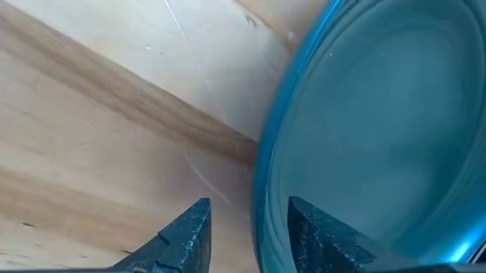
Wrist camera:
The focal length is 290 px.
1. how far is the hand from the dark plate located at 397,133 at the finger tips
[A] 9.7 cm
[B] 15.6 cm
A
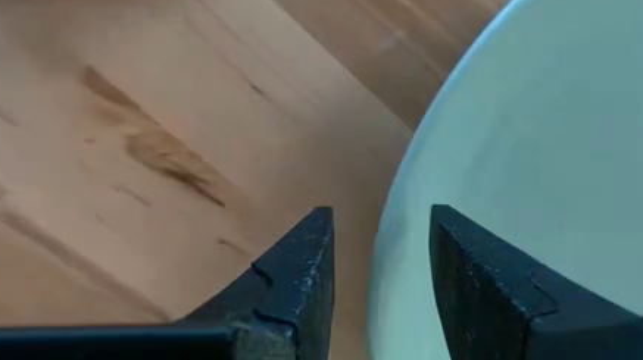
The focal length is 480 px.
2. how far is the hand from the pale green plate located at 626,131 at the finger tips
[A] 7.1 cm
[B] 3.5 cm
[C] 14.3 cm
A
